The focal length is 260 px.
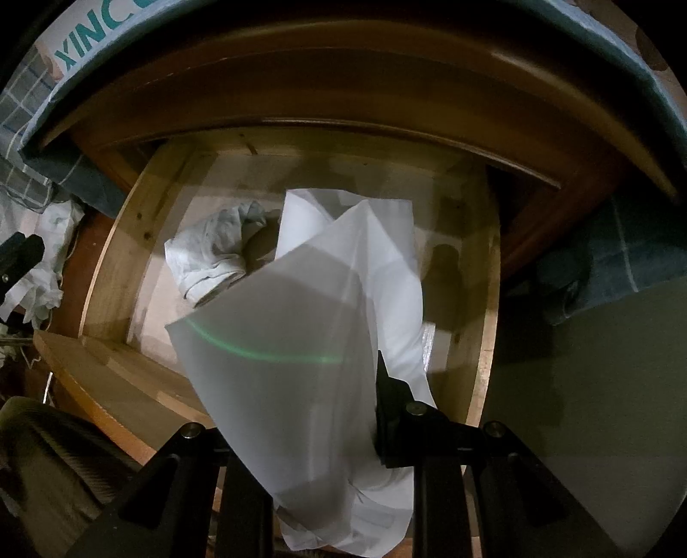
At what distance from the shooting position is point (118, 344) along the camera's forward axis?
0.706 ft

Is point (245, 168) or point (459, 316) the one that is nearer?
point (459, 316)

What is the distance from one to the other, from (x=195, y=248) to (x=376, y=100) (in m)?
0.194

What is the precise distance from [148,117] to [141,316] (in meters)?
0.217

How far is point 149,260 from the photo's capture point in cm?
25.5

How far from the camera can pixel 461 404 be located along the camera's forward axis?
15.4 cm

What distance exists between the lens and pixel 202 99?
10.1cm

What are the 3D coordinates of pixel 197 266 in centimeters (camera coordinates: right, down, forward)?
(-13.2, -2.3, 21.3)

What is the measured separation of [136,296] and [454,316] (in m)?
0.345

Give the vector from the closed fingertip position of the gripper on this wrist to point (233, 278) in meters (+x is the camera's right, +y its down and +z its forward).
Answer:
(-0.101, -0.049, 0.097)

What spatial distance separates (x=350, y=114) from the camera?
0.353 feet

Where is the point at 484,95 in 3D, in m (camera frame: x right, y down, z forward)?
(0.057, -0.079, 0.073)

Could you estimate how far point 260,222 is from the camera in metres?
0.238

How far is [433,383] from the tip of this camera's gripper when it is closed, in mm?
117

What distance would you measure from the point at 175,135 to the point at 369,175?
20.0cm

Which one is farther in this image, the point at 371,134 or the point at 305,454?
the point at 371,134

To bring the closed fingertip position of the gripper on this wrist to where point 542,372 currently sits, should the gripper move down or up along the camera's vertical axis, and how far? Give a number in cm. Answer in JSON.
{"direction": "down", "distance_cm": 4.7}

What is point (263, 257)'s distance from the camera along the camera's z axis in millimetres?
247

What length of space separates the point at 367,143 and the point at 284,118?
6.21 inches

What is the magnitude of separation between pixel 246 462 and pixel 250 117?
155mm

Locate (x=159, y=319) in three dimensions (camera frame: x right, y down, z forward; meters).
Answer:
(-0.200, 0.029, 0.236)

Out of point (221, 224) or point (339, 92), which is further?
point (221, 224)

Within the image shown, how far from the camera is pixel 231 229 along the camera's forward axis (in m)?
0.212

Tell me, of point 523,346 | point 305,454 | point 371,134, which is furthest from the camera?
point 523,346

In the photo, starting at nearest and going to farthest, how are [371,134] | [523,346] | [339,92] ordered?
[339,92] → [371,134] → [523,346]

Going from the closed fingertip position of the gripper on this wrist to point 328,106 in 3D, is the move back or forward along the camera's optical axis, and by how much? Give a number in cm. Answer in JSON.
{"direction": "back", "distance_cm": 2.5}

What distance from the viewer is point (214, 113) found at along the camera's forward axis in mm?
114
